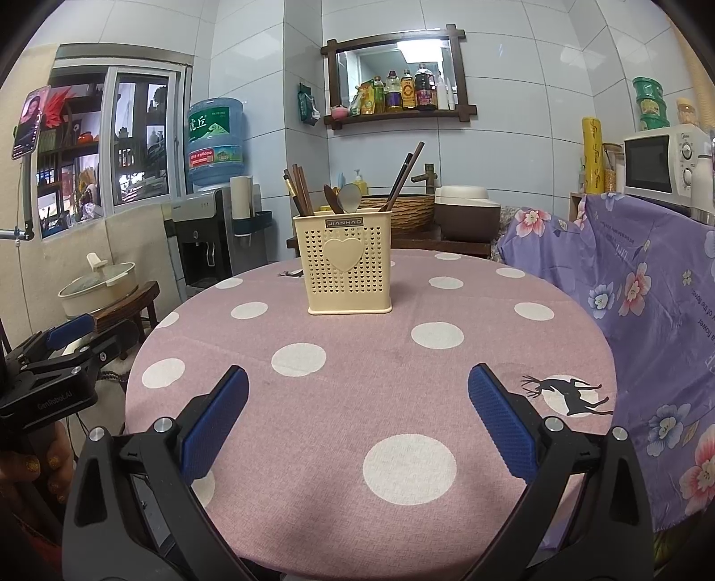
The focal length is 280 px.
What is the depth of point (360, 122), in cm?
126.5
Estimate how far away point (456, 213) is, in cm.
83.4
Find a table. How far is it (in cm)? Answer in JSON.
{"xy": [402, 380], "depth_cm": 27.8}
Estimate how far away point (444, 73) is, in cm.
102.4
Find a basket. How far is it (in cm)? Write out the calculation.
Pixel: (344, 264)
Edges: (342, 214), (344, 313)
Span in the image = sqrt((344 - 342)**2 + (313 - 214)**2) = 99 px
Real span ~ 15.4 cm
Depth = focal length * real span / span in the image = 280 * 15.4 / 99 = 43.6 cm
